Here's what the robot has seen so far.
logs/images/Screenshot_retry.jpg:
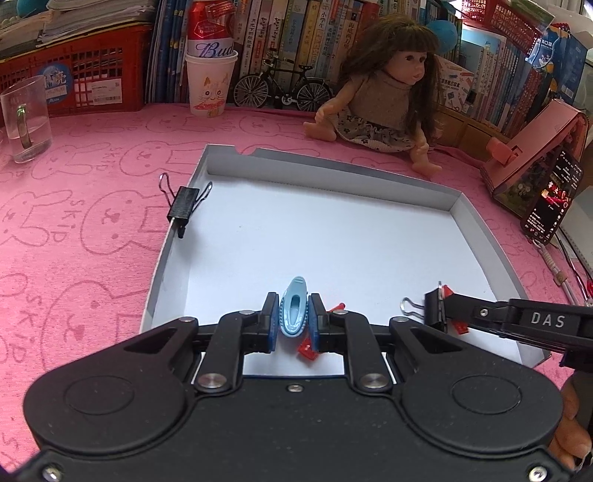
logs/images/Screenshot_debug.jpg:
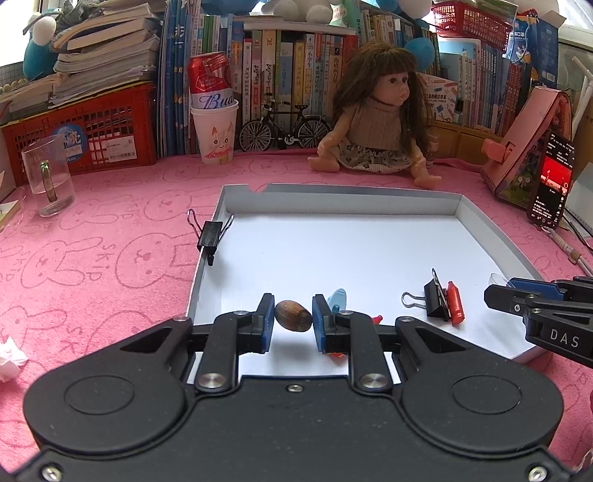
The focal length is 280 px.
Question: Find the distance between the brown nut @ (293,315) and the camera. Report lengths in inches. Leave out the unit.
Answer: 5.9

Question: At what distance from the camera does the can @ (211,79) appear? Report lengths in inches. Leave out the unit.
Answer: 13.6

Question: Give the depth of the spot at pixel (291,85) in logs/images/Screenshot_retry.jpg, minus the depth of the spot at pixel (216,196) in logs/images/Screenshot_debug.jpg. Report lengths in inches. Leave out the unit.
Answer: 3.7

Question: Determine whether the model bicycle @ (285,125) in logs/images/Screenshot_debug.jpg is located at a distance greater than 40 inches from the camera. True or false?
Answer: false

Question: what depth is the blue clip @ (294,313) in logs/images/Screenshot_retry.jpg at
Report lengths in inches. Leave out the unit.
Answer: 5.8

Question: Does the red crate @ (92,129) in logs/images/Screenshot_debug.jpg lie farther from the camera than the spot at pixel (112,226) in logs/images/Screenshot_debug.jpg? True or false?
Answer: true

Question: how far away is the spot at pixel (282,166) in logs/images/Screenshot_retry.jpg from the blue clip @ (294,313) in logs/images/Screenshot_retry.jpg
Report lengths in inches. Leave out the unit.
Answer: 6.5

